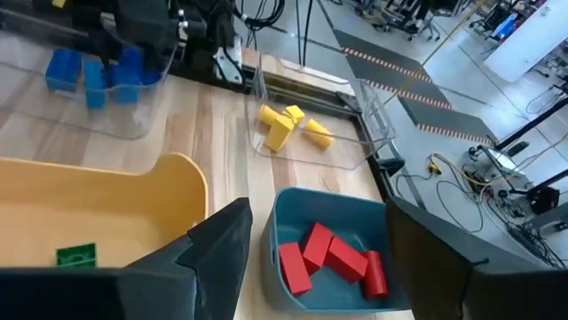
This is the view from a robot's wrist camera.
Operator: Give an estimate of the distance between the surface at (x=518, y=71) and the surface at (x=136, y=248).
[1] 624.3 cm
[2] 1089.2 cm
Robot: [1]
Operator: how much deeper in the frame is the surface at (x=290, y=36) than the surface at (x=136, y=248)
[1] 269.7 cm
[2] 159.9 cm
Robot: [1]
Operator: Tell me which of the surface at (x=192, y=244) and the surface at (x=359, y=137) is more distant from the lens.
[1] the surface at (x=192, y=244)
[2] the surface at (x=359, y=137)
Robot: [2]
Operator: How far is the surface at (x=488, y=101) from where the picture was taken?
[1] 416.6 cm
[2] 838.5 cm
[3] 1189.5 cm
[4] 591.1 cm
Robot: [1]
